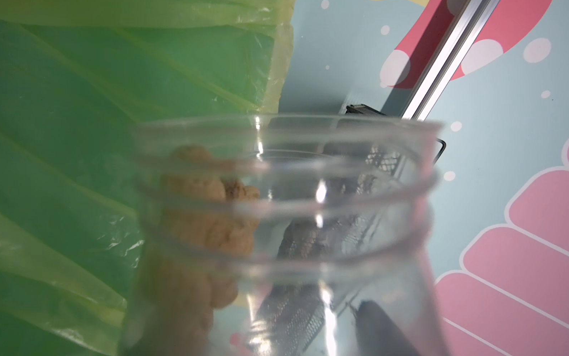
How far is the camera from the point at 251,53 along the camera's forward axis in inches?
5.61

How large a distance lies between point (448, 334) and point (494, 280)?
0.148 m

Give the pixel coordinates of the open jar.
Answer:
(284, 199)

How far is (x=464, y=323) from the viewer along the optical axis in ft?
1.673

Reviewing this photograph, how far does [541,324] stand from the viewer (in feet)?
1.578

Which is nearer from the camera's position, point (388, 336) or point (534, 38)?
point (388, 336)

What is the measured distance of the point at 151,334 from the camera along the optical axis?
70mm

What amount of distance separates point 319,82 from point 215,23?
1.031 feet

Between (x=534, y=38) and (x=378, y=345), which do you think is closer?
(x=378, y=345)

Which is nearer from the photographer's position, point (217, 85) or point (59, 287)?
point (59, 287)

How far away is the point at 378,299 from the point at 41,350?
0.256 meters

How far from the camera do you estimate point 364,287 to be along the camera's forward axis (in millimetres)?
237

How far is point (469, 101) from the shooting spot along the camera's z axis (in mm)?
385

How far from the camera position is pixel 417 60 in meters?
0.378

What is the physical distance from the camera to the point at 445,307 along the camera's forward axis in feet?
1.665

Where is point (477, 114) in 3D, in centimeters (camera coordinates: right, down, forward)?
(29.0, -9.0, 38.9)

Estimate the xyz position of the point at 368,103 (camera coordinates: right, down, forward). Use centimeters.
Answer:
(13.7, -11.7, 41.2)

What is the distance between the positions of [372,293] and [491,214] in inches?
12.27
